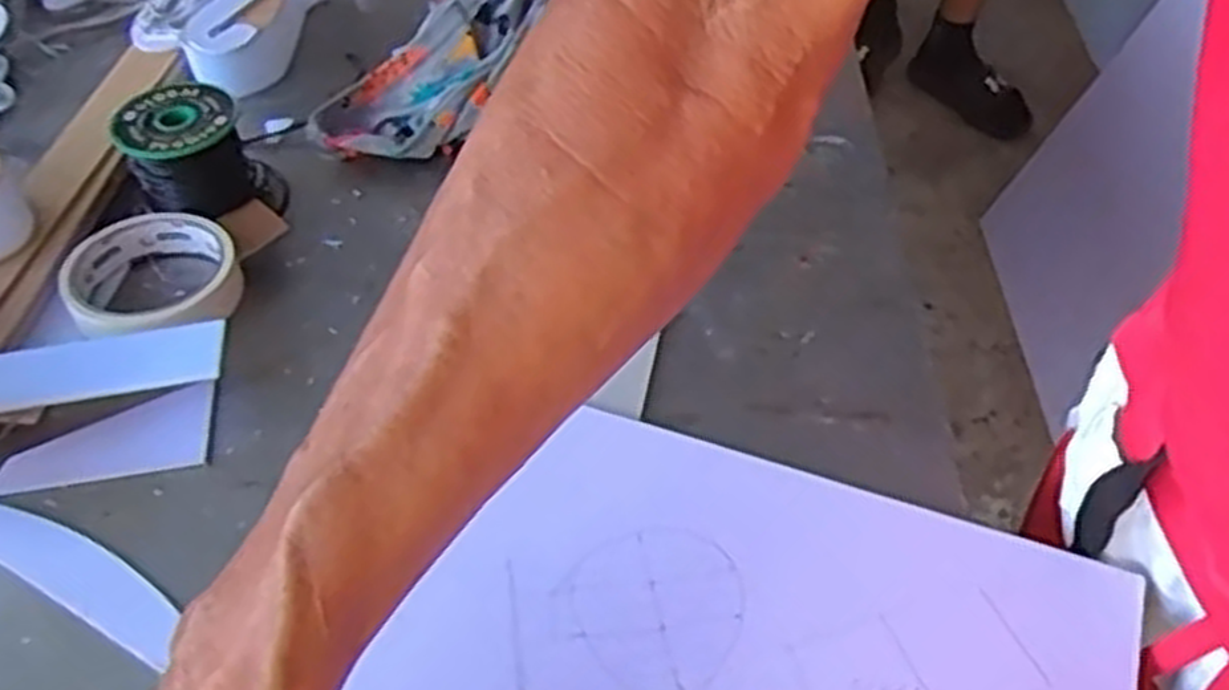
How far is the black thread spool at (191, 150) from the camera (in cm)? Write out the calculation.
Opposite edges: (112, 143), (241, 143)
True span ≈ 7.5 cm
Span in pixels = 241 - 112 = 129 px
Focal length ≈ 1060 px
Depth = focal length * true span / span in pixels = 1060 * 7.5 / 129 = 61.6 cm
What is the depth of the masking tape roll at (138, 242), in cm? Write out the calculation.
Opposite edges: (57, 288), (239, 260)
True span ≈ 10.1 cm
Span in pixels = sqrt((239 - 57)^2 + (288 - 260)^2) = 184 px
Depth = focal length * true span / span in pixels = 1060 * 10.1 / 184 = 58.2 cm
